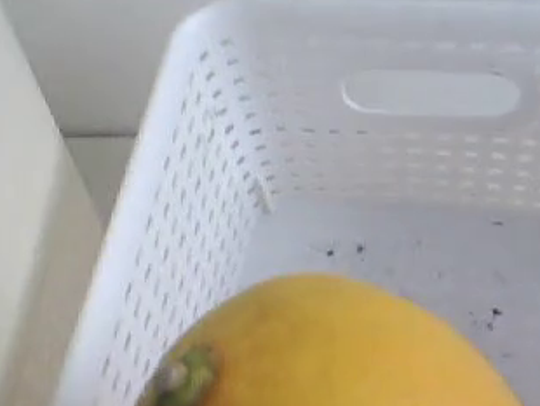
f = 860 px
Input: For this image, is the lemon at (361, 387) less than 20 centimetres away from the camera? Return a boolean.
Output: true
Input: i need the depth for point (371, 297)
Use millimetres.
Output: I'd estimate 109 millimetres.
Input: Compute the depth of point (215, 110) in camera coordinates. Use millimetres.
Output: About 267 millimetres.
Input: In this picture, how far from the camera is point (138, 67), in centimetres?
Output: I'd estimate 31.8 centimetres.
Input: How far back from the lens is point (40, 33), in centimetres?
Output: Around 31.0 centimetres.
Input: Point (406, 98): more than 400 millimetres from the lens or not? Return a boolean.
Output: false
